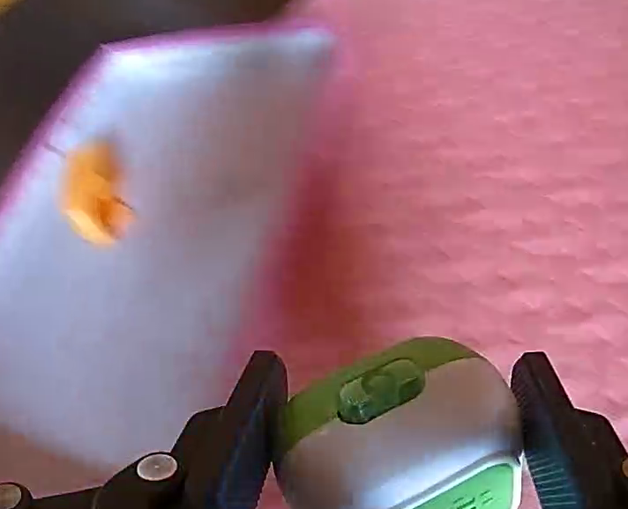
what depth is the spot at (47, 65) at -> Depth: 55.7 cm.
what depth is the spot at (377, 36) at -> Depth: 33.6 cm.
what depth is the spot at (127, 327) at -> Depth: 25.0 cm.
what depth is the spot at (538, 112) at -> Depth: 26.4 cm.
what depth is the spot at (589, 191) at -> Depth: 22.9 cm.
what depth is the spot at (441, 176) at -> Depth: 25.7 cm.
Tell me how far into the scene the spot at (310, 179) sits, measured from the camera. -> The depth is 27.3 cm.
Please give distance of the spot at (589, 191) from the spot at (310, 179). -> Close to 13.8 cm.
